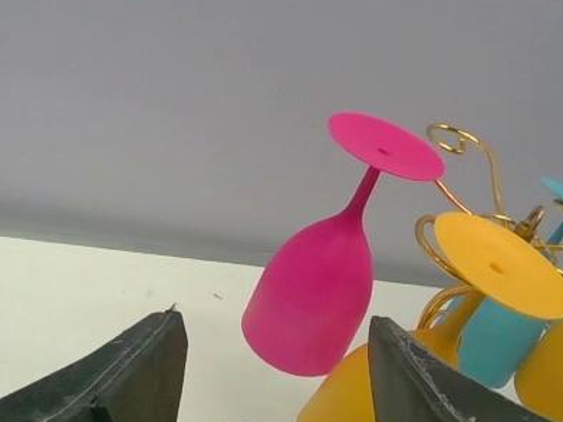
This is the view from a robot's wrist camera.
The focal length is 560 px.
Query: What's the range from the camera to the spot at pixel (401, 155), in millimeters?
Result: Approximately 342 mm
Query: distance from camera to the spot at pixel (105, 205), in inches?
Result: Approximately 28.4 in
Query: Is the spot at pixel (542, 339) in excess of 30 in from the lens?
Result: No
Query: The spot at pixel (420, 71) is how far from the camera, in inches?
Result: Approximately 27.9 in
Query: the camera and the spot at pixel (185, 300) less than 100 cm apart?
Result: Yes
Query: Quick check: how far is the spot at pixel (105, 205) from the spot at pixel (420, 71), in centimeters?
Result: Approximately 42.9 cm
